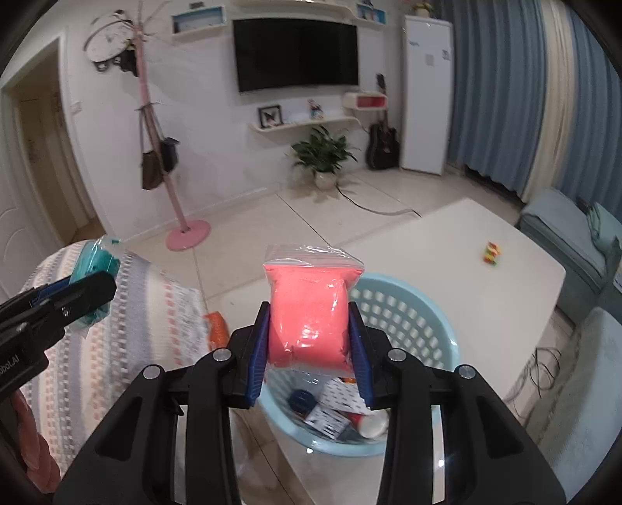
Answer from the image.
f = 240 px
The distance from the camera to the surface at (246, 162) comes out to one hundred seventy-five centimetres.
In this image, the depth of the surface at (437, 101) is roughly one hundred sixty-nine centimetres.
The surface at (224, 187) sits one hundred seventy-eight centimetres from the camera.
